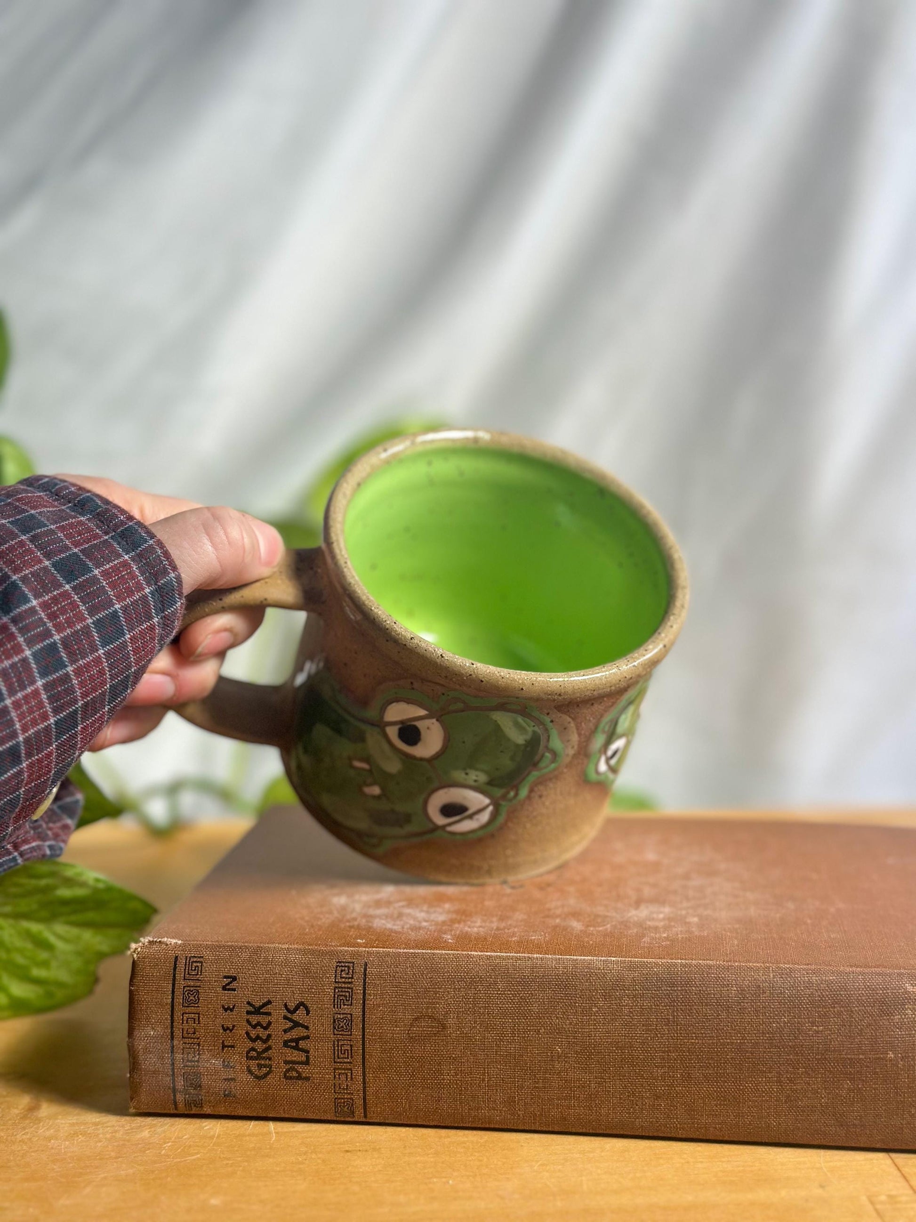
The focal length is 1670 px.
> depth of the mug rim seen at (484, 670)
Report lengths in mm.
roughly 379 mm
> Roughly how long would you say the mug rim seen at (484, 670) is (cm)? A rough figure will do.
roughly 9 cm
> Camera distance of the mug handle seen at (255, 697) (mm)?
roughly 429 mm
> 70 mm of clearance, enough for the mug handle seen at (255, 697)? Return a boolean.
true
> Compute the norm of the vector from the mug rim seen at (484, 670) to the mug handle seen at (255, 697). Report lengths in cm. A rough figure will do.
roughly 8 cm
